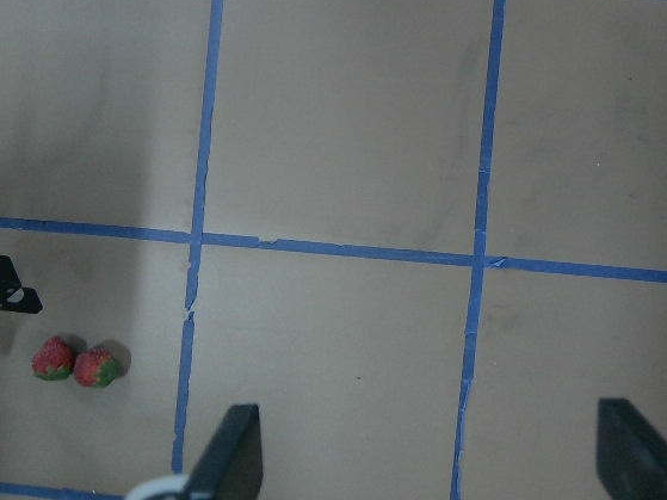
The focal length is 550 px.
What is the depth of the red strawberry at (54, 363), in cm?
46.3
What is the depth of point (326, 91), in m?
0.48
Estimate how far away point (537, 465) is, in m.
0.47
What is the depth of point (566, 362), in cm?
46.9
